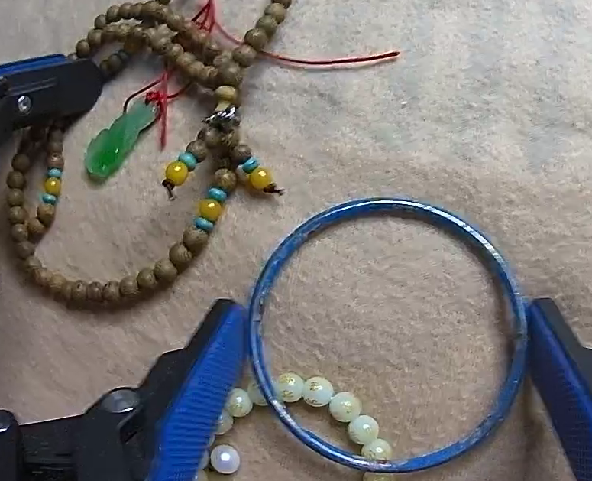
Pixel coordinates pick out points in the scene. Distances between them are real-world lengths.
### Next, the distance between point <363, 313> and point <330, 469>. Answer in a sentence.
distance from point <363, 313> to point <330, 469> is roughly 4.2 cm

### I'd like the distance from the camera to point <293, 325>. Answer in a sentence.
Point <293, 325> appears at a camera distance of 11.8 cm.

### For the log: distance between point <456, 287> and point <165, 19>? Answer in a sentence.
distance from point <456, 287> to point <165, 19> is roughly 12.1 cm

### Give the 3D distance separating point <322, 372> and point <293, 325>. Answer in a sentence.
The direct distance between point <322, 372> and point <293, 325> works out to 1.4 cm.

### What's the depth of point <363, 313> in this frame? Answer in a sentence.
The range from the camera to point <363, 313> is 11.4 cm.

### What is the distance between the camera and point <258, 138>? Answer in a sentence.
From the lens, point <258, 138> is about 12.9 cm away.

